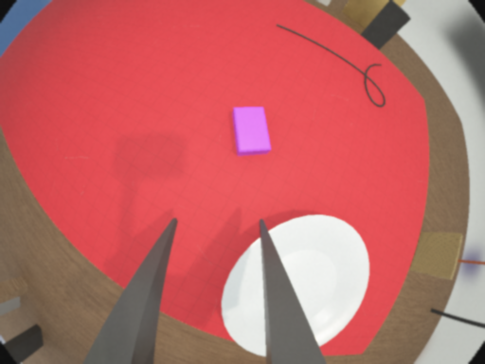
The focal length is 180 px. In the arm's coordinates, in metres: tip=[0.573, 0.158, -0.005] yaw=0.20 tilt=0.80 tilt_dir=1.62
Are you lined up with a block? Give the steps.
Block: pixel (250, 131)
Where the gripper would land, going straight down: (217, 218)
Offset right in the picture: about 0.029 m
Offset up in the picture: about 0.077 m
Picture right, in the arm's axes = (cos(yaw), sin(yaw)) = (cos(0.20), sin(0.20)) = (0.980, 0.199)
Picture up, in the arm's axes = (-sin(yaw), cos(yaw)) = (-0.199, 0.980)
Move = offset right * picture right + offset up * picture up = 0.029 * (0.980, 0.199) + 0.077 * (-0.199, 0.980) = (0.013, 0.081) m
New position = tip + move = (0.573, 0.158) + (0.013, 0.081) = (0.586, 0.239) m
Length of the move = sqrt(0.013^2 + 0.081^2) = 0.082 m
Lined up (within 0.02 m)? 0.082 >= 0.02, so no
